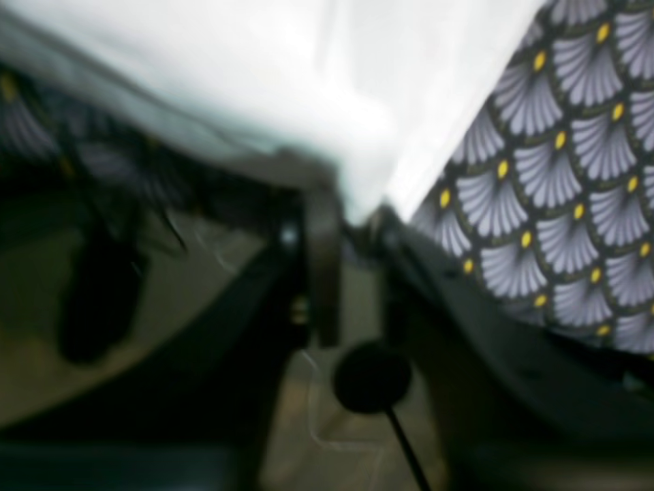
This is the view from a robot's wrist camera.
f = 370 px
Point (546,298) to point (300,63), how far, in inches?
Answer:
5.1 inches
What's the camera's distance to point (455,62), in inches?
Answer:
4.5 inches
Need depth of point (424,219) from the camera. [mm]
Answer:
134 millimeters
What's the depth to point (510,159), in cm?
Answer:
13.4 centimeters
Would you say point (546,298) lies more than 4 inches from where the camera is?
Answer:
yes
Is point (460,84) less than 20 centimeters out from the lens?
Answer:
yes
